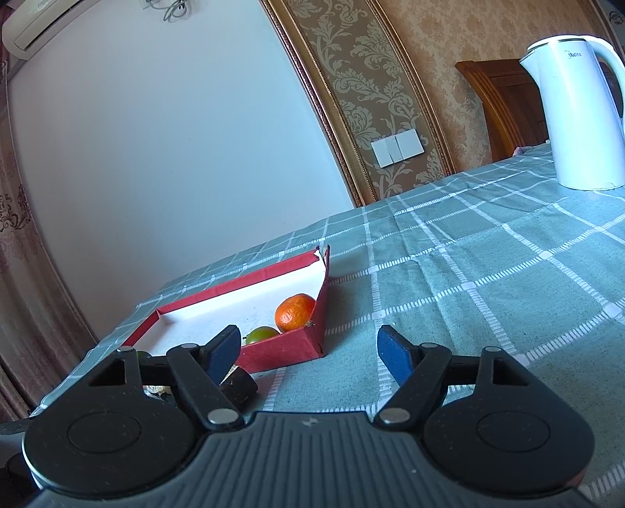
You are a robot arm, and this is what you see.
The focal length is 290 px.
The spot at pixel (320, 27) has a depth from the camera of 30 in.
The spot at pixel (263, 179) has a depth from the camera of 37 in.
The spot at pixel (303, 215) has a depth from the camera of 39 in.
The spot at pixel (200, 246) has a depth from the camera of 39 in.
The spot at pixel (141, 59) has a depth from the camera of 31 in.
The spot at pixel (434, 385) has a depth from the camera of 3 in.
